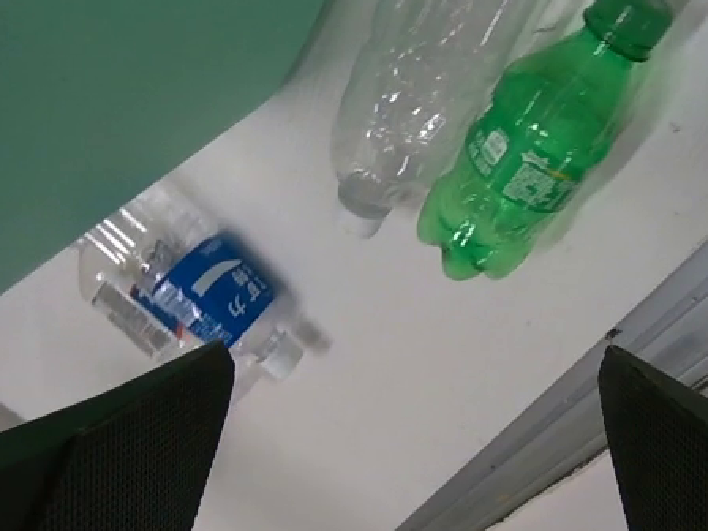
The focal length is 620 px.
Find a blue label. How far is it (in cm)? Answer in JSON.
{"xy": [215, 291], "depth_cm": 44.4}
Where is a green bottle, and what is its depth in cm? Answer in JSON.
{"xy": [550, 122], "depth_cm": 25.9}
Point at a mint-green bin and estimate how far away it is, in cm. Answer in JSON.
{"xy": [114, 27], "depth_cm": 18.3}
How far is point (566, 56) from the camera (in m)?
0.26
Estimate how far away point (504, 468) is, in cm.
50.9
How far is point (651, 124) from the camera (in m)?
0.30
